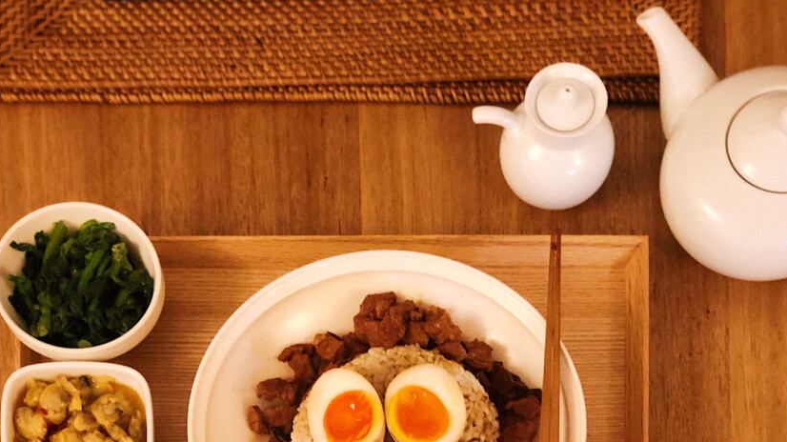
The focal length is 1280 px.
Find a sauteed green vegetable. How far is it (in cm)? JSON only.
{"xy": [80, 285], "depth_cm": 81.7}
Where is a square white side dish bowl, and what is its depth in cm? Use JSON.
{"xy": [70, 371], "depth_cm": 80.2}
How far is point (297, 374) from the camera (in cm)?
84.1
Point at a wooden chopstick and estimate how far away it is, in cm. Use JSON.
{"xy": [550, 431], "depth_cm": 76.1}
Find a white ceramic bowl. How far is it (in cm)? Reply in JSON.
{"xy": [335, 311], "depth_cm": 85.0}
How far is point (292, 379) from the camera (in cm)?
85.5
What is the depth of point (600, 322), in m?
0.857
